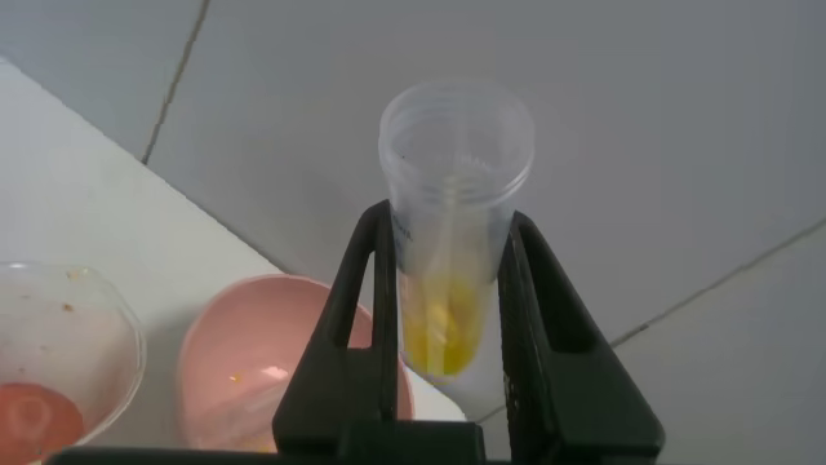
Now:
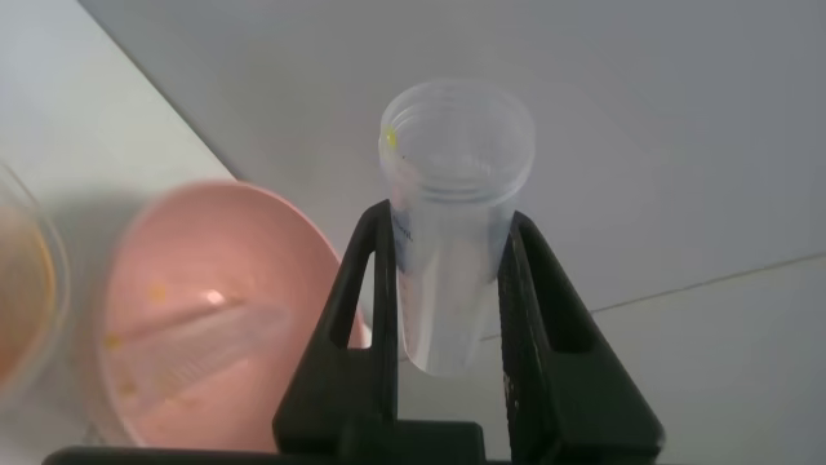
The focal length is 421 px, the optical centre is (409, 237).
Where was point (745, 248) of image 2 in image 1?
[765, 217]
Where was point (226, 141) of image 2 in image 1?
[278, 251]
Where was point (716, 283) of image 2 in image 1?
[758, 260]
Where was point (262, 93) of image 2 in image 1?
[294, 207]
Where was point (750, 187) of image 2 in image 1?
[731, 158]
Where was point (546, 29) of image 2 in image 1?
[480, 91]
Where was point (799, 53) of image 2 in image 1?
[702, 36]
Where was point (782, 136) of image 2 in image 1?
[733, 105]
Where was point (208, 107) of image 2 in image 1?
[260, 229]
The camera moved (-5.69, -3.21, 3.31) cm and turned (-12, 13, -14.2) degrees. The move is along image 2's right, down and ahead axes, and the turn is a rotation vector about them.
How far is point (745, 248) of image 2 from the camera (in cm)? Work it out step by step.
Match in image 1: (765, 217)
Lens distortion: small
Corrected for the turn = (765, 217) rotated by (12, -13, 14.2) degrees = (634, 203)
Parallax in x = 634 − 745 = -111 px
Pixels from centre = 634 − 409 = 225 px
Depth = (focal length × move right − pixels from centre × move ahead) ÷ parallax = (421 × (-5.69) − 225 × 3.31) ÷ (-111) = (-2395.49 − 744.75) ÷ (-111) = -3140.24 ÷ (-111) = 28.3 cm
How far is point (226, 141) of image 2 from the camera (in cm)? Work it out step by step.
Match in image 1: (278, 251)
Lens distortion: small
Corrected for the turn = (278, 251) rotated by (12, -13, 14.2) degrees = (171, 109)
Parallax in x = 171 − 226 = -55 px
Pixels from centre = 171 − 409 = -238 px
Depth = (focal length × move right − pixels from centre × move ahead) ÷ parallax = (421 × (-5.69) − (-238) × 3.31) ÷ (-55) = (-2395.49 − (-787.78)) ÷ (-55) = -1607.71 ÷ (-55) = 29.2 cm
